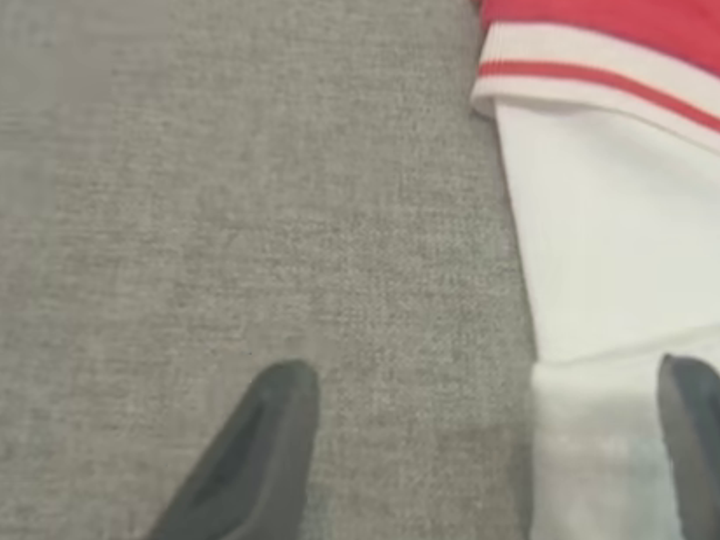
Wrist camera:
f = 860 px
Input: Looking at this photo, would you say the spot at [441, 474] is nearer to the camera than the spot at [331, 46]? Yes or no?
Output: Yes
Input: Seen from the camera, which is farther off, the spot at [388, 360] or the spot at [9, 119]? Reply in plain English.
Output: Looks like the spot at [9, 119].
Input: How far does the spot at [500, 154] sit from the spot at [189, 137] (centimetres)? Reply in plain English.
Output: Roughly 5.7 cm in a straight line.
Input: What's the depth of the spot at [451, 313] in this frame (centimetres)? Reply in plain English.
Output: Close to 14.3 cm.
